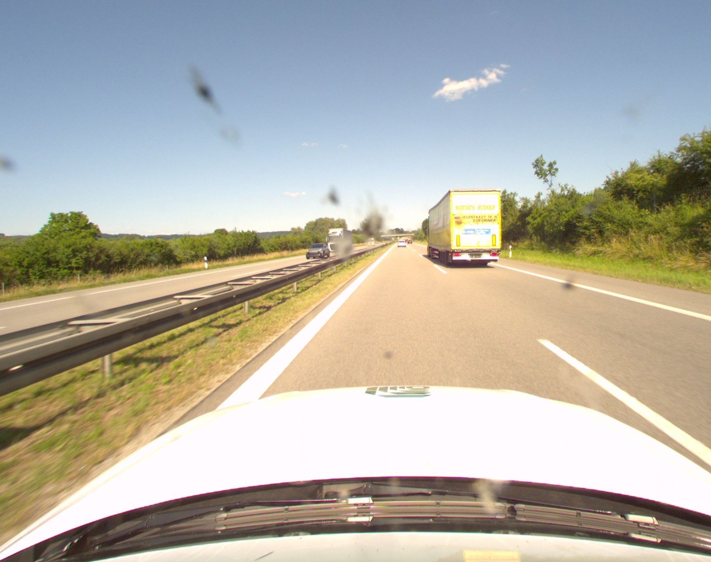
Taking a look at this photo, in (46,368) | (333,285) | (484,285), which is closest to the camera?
(46,368)

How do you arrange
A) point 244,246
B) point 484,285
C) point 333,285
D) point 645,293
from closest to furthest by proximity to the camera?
point 645,293
point 484,285
point 333,285
point 244,246

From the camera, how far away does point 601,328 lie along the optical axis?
631cm

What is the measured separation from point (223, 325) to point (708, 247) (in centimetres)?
1834

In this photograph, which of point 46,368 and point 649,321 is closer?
point 46,368

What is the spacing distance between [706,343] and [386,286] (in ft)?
29.1

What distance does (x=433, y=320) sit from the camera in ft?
24.3

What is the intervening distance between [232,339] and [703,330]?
7375 mm

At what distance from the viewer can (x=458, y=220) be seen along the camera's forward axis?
18.4m

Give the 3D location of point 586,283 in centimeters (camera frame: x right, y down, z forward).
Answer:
(767, 9, 1248)

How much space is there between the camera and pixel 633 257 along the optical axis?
18.6 meters

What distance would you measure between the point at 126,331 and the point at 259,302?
533 cm

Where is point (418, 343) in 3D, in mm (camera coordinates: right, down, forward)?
(944, 891, 5849)

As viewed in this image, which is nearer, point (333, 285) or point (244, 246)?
point (333, 285)

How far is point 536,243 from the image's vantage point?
32.8 m

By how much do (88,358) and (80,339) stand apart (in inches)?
36.7

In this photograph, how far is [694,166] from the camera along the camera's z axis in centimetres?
1875

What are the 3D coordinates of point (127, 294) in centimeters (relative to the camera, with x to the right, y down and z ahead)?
(-845, 42, 1579)

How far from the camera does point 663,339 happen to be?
5457mm

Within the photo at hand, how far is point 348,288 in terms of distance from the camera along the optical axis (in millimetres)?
12761

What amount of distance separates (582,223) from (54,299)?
27.6 metres

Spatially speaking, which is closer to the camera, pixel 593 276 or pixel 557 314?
pixel 557 314

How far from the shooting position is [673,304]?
26.9ft
